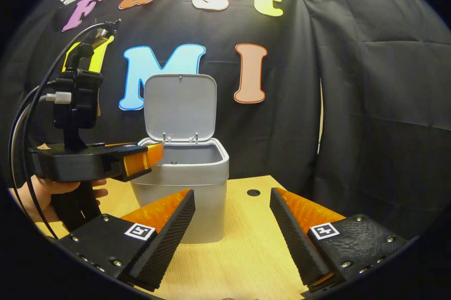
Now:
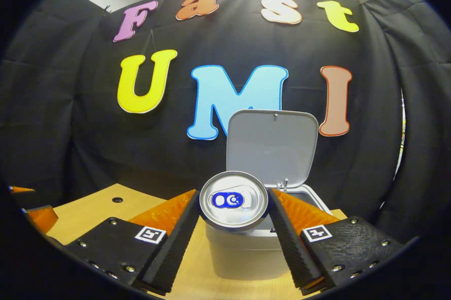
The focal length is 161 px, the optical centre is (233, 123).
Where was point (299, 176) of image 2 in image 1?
[207, 130]
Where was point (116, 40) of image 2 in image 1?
[64, 29]
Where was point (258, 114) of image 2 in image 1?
[166, 78]
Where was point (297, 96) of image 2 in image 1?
[213, 69]
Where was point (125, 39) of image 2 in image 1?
[72, 28]
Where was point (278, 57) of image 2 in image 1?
[200, 37]
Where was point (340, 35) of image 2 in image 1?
[262, 19]
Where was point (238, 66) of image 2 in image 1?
[164, 46]
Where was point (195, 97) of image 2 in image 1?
[126, 74]
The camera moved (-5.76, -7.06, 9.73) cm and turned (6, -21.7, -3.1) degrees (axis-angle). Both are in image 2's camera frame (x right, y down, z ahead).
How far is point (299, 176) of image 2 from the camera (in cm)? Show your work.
Same point in image 1: (207, 130)
Lens distortion: too large to triangulate
Estimated depth ≈ 32.6 cm
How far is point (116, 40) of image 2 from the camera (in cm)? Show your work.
Same point in image 1: (64, 29)
Lens distortion: too large to triangulate
Estimated depth ≈ 57.5 cm
